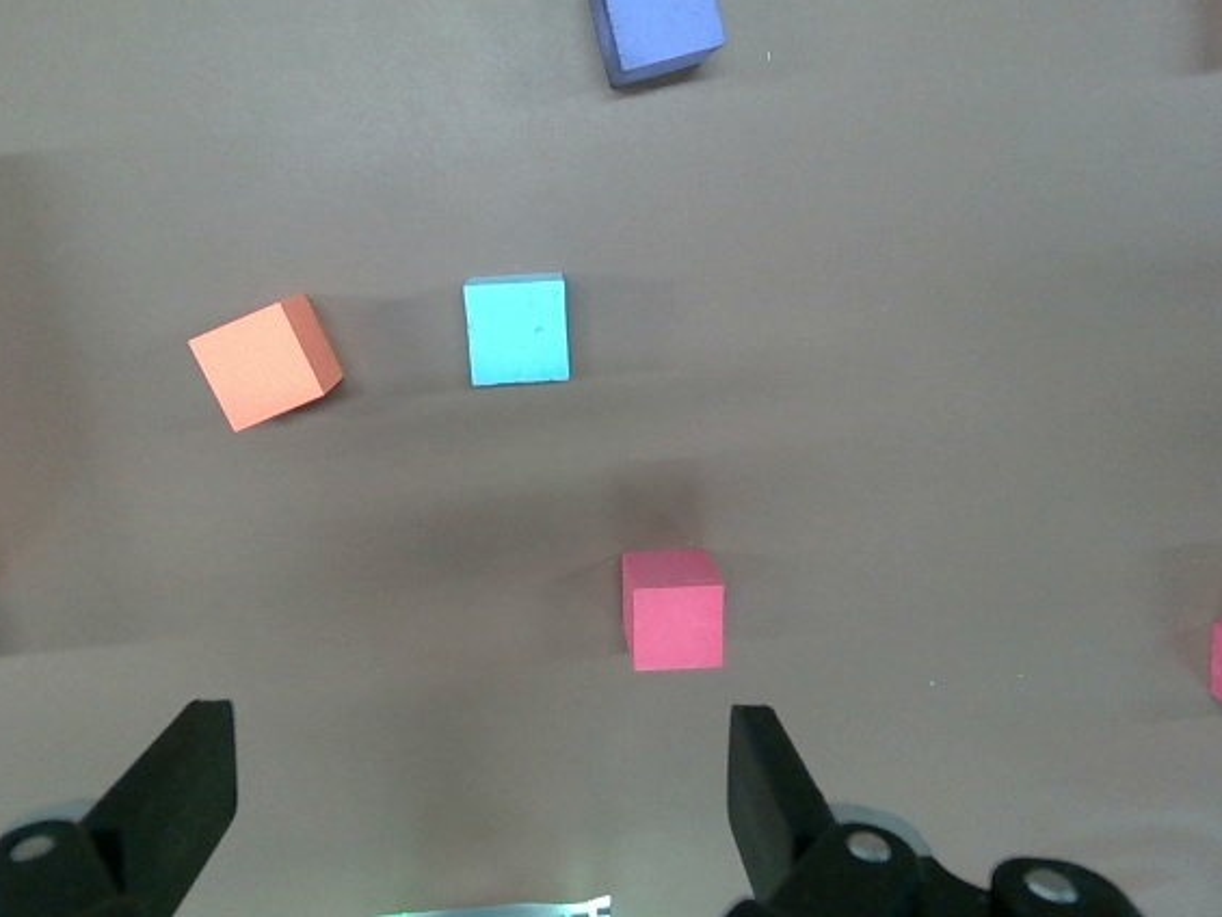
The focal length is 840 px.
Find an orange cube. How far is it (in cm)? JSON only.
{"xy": [269, 360], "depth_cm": 48.9}
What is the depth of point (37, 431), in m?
0.558
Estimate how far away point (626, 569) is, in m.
0.572
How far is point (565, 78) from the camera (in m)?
0.515
